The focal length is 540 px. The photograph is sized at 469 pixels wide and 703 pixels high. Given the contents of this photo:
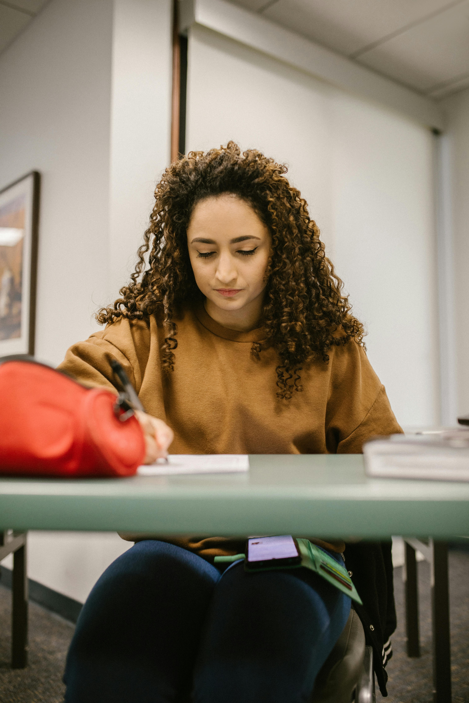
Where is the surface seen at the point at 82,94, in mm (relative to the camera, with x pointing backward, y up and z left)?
(-2145, 1023, 604)

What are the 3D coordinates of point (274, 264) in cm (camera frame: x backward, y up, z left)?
(-113, 18, -8)

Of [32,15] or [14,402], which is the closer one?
[14,402]

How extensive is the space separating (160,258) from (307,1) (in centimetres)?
175

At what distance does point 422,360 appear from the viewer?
3.09 metres

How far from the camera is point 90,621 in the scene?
2.34 feet

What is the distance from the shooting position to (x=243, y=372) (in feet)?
3.52

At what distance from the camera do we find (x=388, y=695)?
59.7 inches

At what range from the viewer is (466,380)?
3148 millimetres

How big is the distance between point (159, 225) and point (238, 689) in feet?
2.95

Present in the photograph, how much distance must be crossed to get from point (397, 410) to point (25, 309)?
1.97m

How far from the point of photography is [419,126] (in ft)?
10.4

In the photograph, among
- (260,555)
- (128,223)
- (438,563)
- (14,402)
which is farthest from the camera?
(128,223)

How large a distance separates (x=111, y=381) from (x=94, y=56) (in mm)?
1697

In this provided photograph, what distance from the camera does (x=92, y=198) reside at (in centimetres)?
205

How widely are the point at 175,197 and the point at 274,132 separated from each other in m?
1.47

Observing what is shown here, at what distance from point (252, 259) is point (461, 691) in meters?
1.40

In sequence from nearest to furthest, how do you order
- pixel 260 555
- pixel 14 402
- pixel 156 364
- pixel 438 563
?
1. pixel 14 402
2. pixel 260 555
3. pixel 156 364
4. pixel 438 563

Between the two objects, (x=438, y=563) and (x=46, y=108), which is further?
(x=46, y=108)

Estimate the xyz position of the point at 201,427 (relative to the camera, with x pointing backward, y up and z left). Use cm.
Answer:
(-104, -15, 6)

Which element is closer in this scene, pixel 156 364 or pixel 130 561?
pixel 130 561

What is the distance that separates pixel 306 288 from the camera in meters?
1.17

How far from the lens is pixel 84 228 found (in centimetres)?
209
